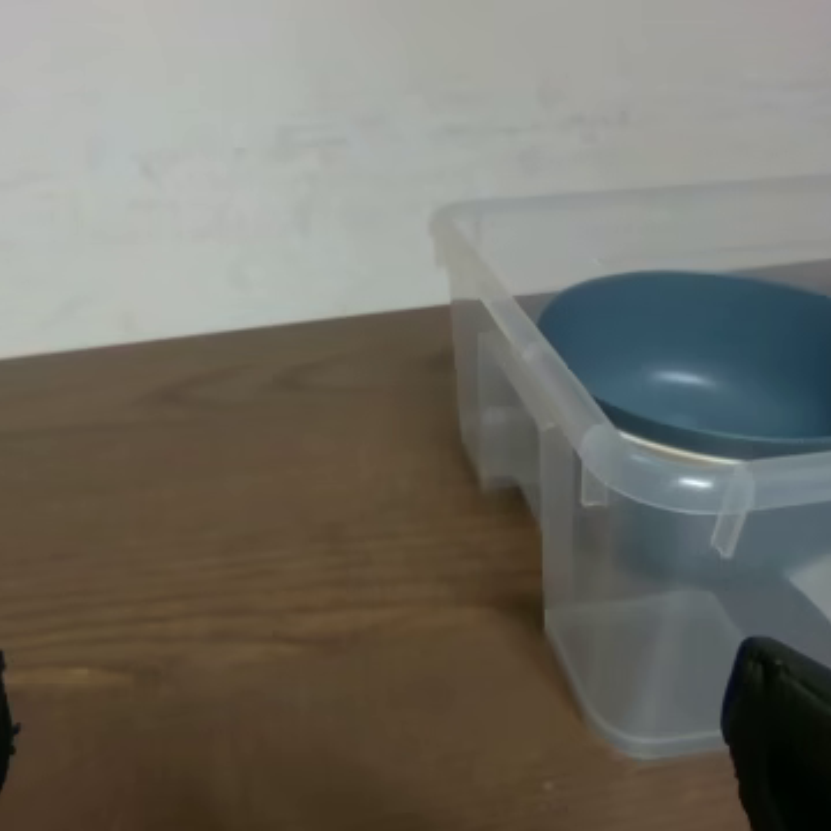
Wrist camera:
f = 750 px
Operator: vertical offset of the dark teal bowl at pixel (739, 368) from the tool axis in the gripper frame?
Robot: 80 millimetres down
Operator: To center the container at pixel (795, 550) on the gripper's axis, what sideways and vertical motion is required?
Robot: 125 millimetres to the right, 53 millimetres down
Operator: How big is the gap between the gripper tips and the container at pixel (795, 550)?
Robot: about 169 millimetres
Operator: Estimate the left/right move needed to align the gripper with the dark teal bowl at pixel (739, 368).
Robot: 208 millimetres to the right
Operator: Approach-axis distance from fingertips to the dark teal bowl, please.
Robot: about 299 millimetres
